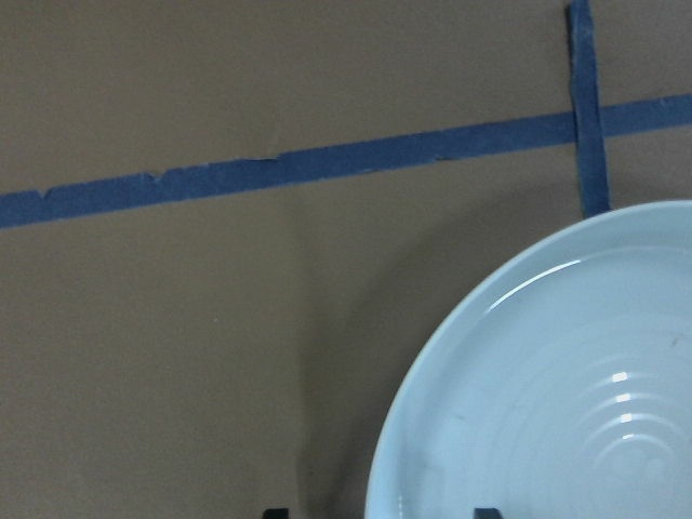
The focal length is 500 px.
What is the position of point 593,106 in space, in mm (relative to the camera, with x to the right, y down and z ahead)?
(81, -51, 166)

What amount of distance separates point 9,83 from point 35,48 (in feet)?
0.044

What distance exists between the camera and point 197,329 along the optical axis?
0.161m

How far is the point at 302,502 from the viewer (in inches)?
6.55

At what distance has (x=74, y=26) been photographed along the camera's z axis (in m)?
0.152

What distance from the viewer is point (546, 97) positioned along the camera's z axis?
0.536ft

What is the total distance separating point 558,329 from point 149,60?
155 mm

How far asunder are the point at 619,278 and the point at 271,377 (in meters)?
0.118

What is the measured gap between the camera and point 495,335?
163 mm

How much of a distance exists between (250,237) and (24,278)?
71 mm

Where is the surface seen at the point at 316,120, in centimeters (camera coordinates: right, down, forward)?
(-1.0, -4.5, 15.9)

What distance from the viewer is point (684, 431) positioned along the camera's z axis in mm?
169

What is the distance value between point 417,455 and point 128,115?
0.462 feet

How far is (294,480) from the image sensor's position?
0.166m

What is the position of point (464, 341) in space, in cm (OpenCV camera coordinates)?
(3.8, 2.5, 16.2)

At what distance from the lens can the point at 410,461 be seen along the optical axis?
16.1 cm

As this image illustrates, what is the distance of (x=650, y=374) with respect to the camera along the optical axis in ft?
0.553

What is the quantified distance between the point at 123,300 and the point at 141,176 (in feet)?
0.129
